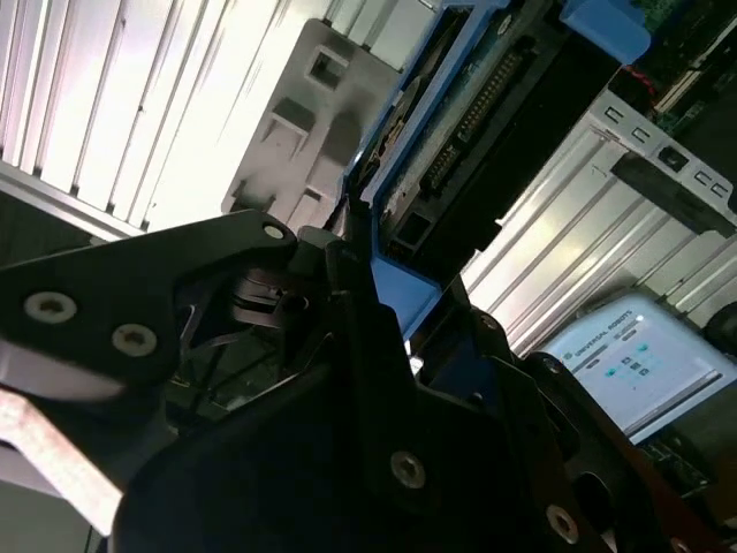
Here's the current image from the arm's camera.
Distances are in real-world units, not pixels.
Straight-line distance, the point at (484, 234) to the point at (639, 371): 21.8 inches.
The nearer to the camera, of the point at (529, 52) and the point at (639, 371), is the point at (529, 52).
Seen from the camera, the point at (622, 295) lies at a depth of 20.2 inches.
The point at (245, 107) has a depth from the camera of 17.4 inches.
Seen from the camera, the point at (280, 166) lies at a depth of 18.2 inches.
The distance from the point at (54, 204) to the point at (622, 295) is 25.4 inches.
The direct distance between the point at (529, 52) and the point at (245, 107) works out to 15.4 inches.
